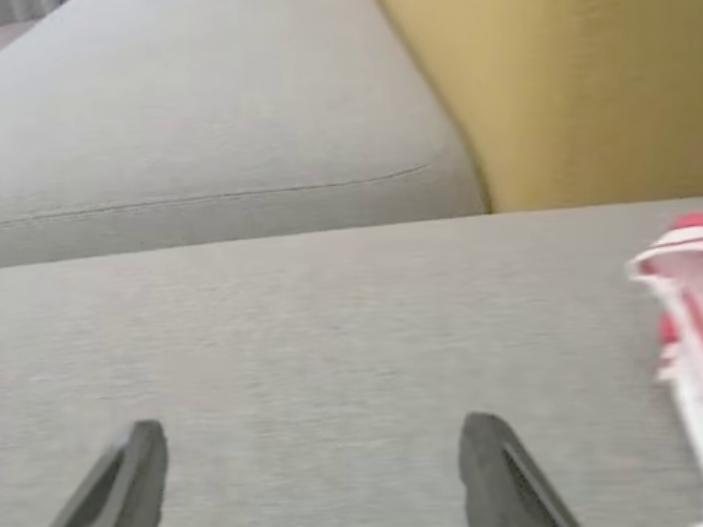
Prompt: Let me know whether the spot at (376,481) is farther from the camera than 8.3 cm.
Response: Yep

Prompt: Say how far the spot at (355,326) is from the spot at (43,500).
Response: Approximately 12.6 cm

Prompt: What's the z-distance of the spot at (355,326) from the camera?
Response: Approximately 27.5 cm

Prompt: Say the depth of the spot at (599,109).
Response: Approximately 48.4 cm

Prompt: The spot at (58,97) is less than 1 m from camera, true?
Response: Yep

